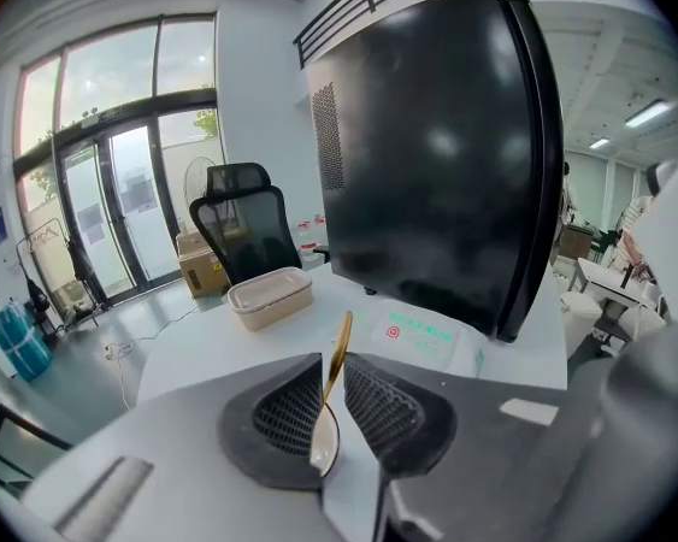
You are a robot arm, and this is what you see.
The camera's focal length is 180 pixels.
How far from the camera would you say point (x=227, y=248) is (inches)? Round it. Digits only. 30
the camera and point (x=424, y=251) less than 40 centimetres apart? Yes
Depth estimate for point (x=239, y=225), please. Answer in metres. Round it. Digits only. 0.80
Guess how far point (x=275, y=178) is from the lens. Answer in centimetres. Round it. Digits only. 239
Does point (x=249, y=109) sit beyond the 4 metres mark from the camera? No
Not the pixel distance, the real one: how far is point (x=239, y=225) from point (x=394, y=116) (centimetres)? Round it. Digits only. 83
